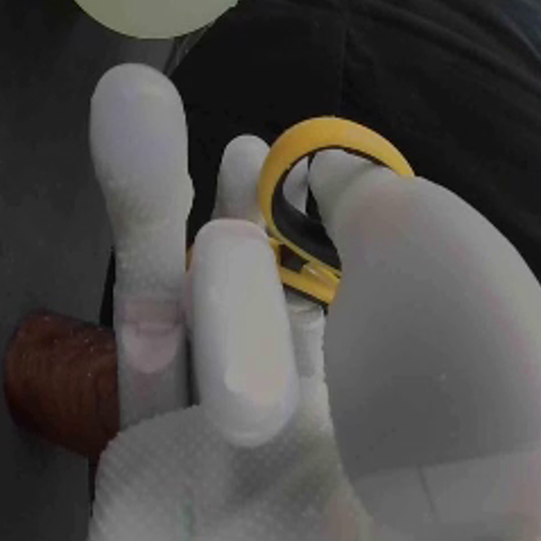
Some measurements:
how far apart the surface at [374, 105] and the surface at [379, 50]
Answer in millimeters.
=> Approx. 177 millimeters.
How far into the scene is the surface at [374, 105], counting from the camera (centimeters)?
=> Approx. 74.4 centimeters.
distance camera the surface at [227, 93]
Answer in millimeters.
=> Approx. 718 millimeters.
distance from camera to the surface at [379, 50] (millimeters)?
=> Approx. 777 millimeters.
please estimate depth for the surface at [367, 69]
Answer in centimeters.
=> Approx. 76.4 centimeters.
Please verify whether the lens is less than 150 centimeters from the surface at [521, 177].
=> Yes.
